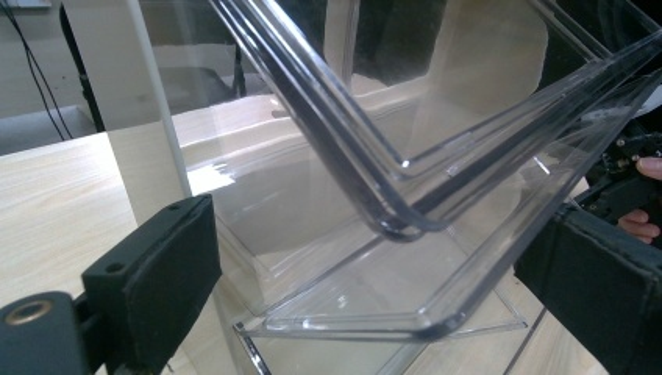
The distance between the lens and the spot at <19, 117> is 125.4 cm.
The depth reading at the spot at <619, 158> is 32.5 cm.
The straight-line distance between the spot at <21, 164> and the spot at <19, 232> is 11.5 cm.
